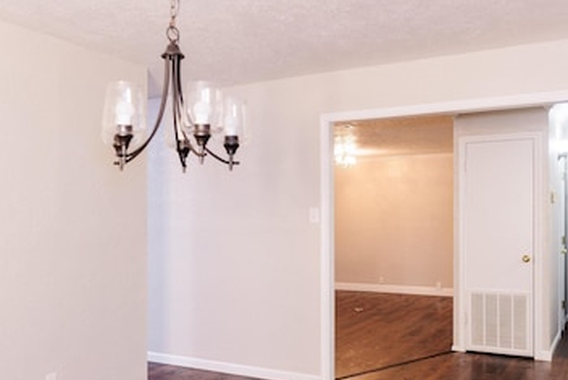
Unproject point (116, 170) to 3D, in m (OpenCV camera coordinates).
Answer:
(-1.14, -0.13, 4.04)

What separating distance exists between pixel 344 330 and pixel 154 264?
2507mm

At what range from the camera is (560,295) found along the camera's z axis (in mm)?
6463

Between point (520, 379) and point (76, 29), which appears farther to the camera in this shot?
point (520, 379)

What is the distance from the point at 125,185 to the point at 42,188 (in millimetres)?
674

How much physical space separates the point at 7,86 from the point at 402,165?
7.62 meters

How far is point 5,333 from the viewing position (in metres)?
3.26

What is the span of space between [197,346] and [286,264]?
1.15m

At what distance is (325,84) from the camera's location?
4627 mm

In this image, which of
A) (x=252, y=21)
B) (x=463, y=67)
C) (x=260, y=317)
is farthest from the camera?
(x=260, y=317)

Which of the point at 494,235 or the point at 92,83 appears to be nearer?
the point at 92,83

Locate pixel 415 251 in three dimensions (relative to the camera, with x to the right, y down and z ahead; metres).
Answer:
(2.15, 1.01, 9.85)

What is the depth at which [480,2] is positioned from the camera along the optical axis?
123 inches

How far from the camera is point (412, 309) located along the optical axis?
26.9 feet

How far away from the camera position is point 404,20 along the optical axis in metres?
3.38

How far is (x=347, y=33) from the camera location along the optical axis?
11.8 ft

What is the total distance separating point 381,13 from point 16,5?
1908 mm

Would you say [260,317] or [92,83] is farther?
[260,317]

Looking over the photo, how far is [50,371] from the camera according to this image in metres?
3.52

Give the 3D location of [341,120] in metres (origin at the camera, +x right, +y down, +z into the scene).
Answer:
(0.43, -0.52, 4.56)

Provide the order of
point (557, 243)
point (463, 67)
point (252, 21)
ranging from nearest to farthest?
1. point (252, 21)
2. point (463, 67)
3. point (557, 243)

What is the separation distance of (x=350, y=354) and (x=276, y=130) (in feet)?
7.46

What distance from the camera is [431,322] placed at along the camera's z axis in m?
7.25
